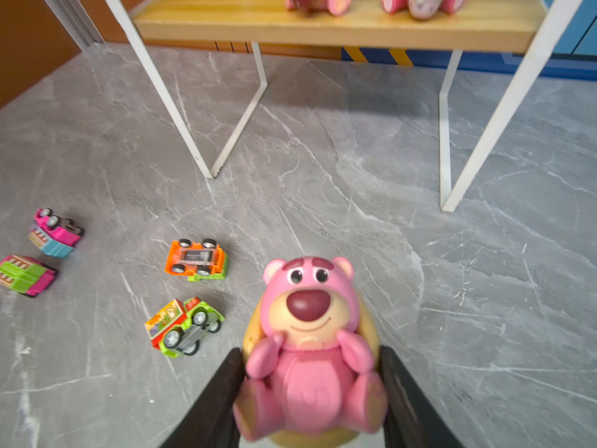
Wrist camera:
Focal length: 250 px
Looking at the spot at (555, 251) and the spot at (503, 112), the one further back is the spot at (555, 251).
Looking at the spot at (331, 317) and the spot at (88, 403), the one further back is the spot at (88, 403).
Looking at the spot at (261, 396) and the spot at (455, 274), the one further back is the spot at (455, 274).
The z-distance from the camera to the spot at (403, 402) is 65 mm.
